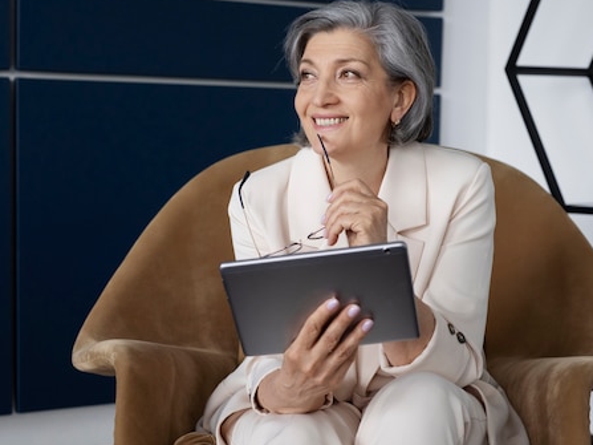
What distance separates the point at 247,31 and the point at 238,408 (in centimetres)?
182

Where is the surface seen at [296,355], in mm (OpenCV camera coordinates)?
(0, 210, 1765)

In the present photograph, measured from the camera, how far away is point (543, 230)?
248cm

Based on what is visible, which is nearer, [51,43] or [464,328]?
[464,328]

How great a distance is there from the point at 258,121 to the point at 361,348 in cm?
168

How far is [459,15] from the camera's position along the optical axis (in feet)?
12.9

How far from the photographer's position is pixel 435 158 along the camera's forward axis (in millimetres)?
2219

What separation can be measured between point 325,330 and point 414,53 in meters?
0.63

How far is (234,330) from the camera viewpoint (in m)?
2.44

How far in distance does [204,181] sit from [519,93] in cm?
124

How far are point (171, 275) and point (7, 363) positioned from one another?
1.04 meters

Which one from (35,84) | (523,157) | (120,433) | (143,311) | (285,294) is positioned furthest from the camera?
(523,157)

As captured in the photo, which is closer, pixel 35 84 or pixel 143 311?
pixel 143 311

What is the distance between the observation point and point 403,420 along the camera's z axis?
69.8 inches

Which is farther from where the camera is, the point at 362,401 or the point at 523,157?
the point at 523,157

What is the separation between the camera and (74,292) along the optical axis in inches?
130

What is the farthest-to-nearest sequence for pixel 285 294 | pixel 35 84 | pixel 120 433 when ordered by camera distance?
pixel 35 84 > pixel 120 433 > pixel 285 294

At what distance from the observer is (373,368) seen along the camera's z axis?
1998mm

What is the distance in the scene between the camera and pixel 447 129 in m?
3.98

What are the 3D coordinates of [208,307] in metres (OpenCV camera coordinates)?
(-0.19, 0.19, 2.43)

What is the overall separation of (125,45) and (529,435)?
183 cm

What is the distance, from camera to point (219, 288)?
2447mm

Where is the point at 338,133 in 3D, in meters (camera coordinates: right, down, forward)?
(0.08, -0.16, 2.08)
